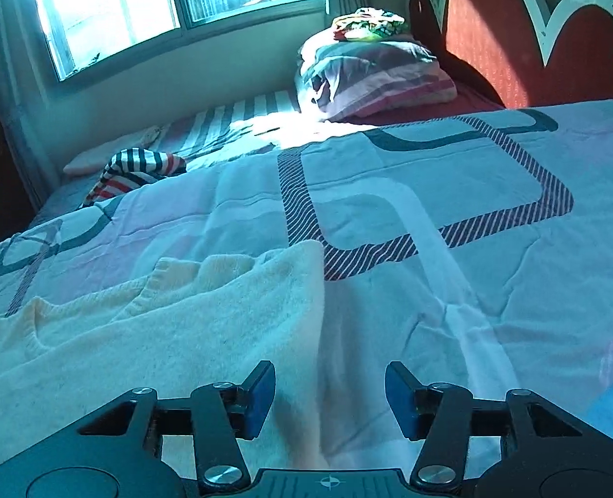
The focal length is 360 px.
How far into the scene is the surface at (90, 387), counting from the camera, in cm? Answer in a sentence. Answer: The distance from the camera to the surface at (90, 387) is 19.6 centimetres.
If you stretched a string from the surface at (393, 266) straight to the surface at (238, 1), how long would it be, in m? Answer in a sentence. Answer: Measured point to point, the surface at (393, 266) and the surface at (238, 1) are 1.946 metres apart.
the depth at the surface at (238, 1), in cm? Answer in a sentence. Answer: The surface at (238, 1) has a depth from the camera of 158.1 centimetres.
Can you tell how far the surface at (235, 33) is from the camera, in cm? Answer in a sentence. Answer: The distance between the lens and the surface at (235, 33) is 159.4 centimetres.
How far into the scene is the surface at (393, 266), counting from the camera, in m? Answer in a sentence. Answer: The surface at (393, 266) is at a depth of 0.235 metres.
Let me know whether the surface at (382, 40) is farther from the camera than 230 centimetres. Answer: no
